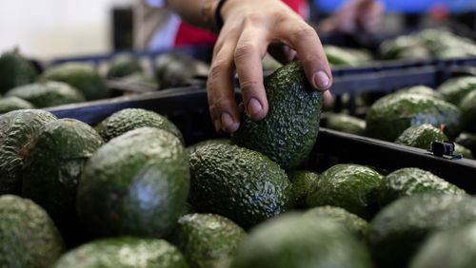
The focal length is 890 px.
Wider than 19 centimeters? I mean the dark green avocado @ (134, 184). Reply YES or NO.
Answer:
NO.
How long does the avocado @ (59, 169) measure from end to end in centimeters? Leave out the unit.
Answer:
9.5
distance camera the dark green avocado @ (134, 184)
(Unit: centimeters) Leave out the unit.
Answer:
61.6
